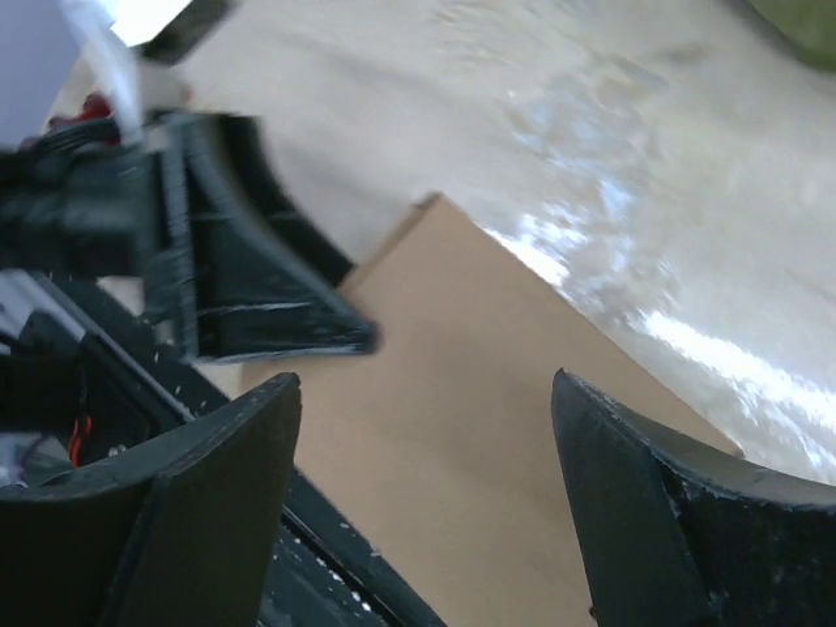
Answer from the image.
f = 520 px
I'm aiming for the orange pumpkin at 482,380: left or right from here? Not in frame
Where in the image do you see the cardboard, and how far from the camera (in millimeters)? 483,444, 228 millimetres
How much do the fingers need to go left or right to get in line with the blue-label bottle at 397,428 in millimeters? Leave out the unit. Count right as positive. Not visible
